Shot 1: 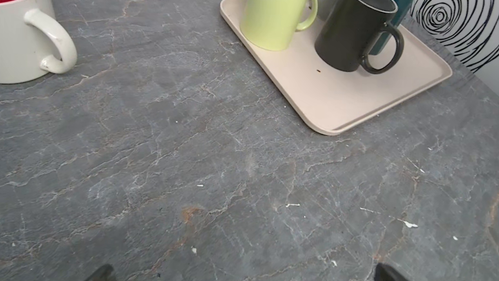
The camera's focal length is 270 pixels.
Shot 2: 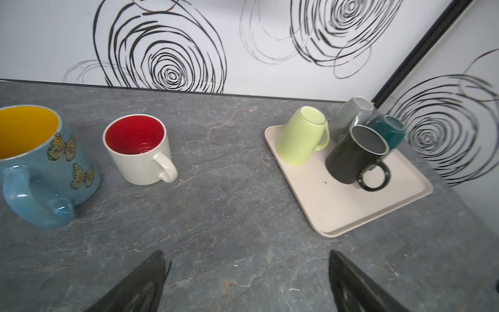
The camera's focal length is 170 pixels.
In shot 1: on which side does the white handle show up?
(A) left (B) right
(A) left
